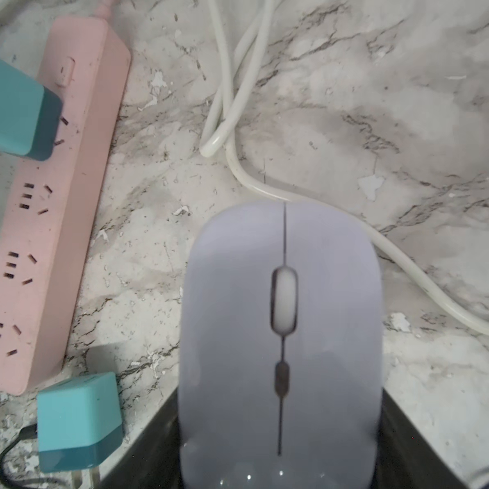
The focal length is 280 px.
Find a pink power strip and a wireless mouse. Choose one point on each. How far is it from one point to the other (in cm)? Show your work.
Pink power strip: at (54, 195), depth ≈ 17.2 cm
Wireless mouse: at (283, 301), depth ≈ 6.9 cm
Gap across the image ≈ 14.5 cm
Depth gap = 17.2 - 6.9 = 10.3 cm
Total distance = √(gap across the image² + depth gap²) = √(14.5² + 10.3²) = 17.8 cm
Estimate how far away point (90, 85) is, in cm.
17.5
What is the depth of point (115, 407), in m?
0.18
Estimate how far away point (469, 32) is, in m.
0.17
